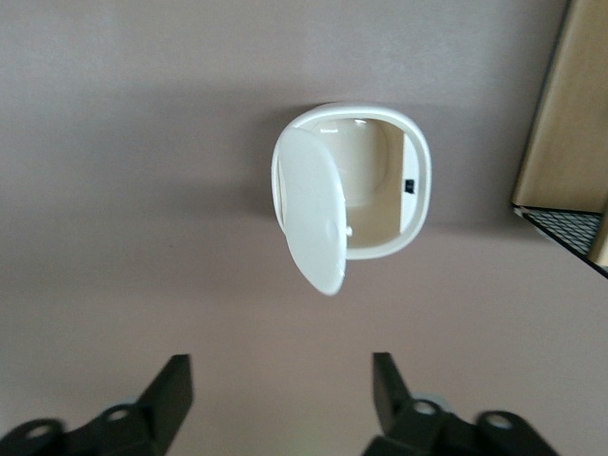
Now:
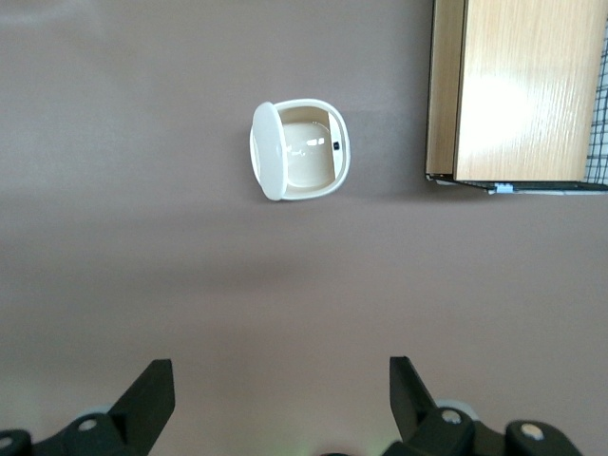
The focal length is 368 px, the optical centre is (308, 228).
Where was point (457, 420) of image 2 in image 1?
on the gripper
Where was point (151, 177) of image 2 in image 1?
[126, 172]
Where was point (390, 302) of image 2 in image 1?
[432, 349]
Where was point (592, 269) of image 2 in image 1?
out of view
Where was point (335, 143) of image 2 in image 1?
[409, 182]
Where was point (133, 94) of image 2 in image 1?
[93, 48]
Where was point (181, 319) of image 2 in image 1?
[170, 344]
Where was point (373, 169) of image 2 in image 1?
[440, 189]
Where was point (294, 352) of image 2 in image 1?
[306, 390]
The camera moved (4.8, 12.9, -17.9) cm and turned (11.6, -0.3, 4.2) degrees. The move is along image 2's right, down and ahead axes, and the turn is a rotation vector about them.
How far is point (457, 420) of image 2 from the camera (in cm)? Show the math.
Match in image 1: it moves with the camera, so can't triangulate
Depth by eye ≈ 9.2 cm
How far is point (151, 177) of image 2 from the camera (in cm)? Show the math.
Match in image 1: (126, 172)
Lens distortion: small
Corrected for the turn = (126, 172) rotated by (-11.6, 0.3, -4.2) degrees = (129, 260)
Disparity in y = 260 - 177 = 83 px
Pixels from centre = 260 - 228 = 32 px
Depth = (focal length × move down - pixels from centre × move ahead) / disparity = (368 × 12.9 - 32 × (-17.9)) / 83 = (4747.2 - (-572.8)) / 83 = 5320 / 83 = 64.1 cm
